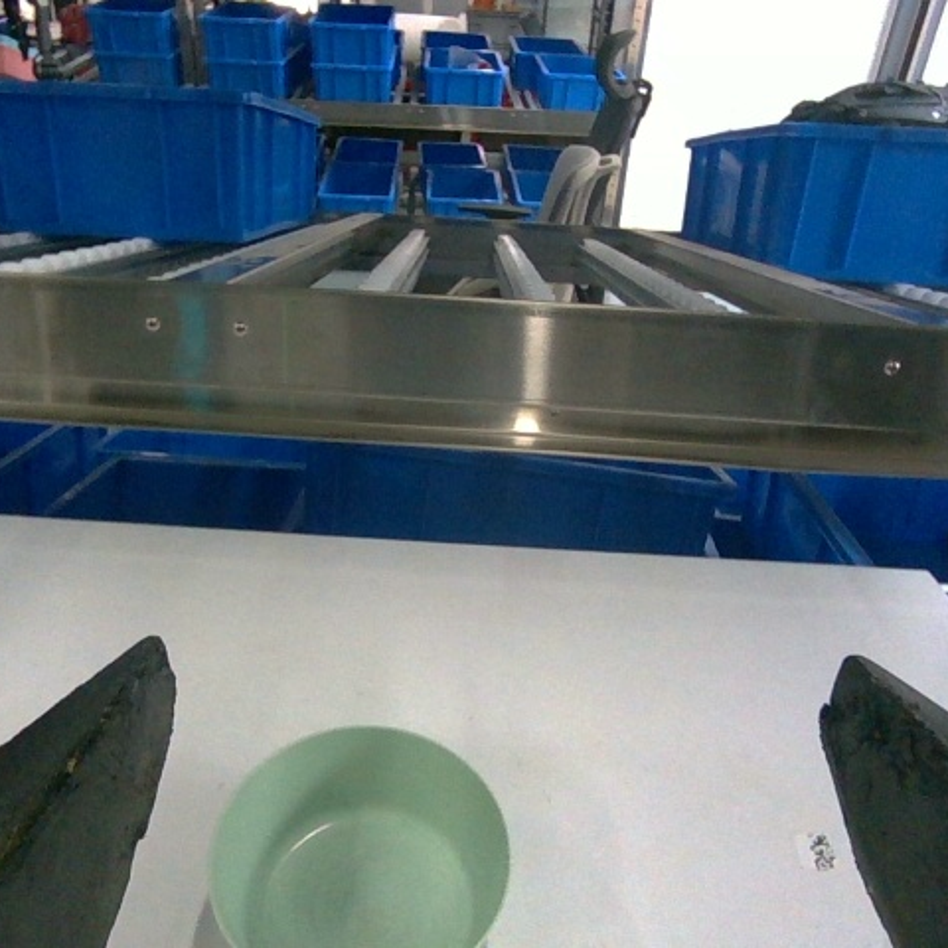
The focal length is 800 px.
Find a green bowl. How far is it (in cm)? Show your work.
Pixel: (362, 844)
Edges: (214, 837), (506, 837)
Apparent size = 506 - 214 = 292 px
Real size ≈ 12.3 cm
Depth = focal length * real size / apparent size = 800 * 12.3 / 292 = 33.7 cm
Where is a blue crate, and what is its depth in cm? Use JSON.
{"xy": [860, 198], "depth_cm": 87.4}
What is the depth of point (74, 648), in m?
0.469
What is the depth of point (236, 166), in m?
0.898
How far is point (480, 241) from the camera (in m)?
1.164
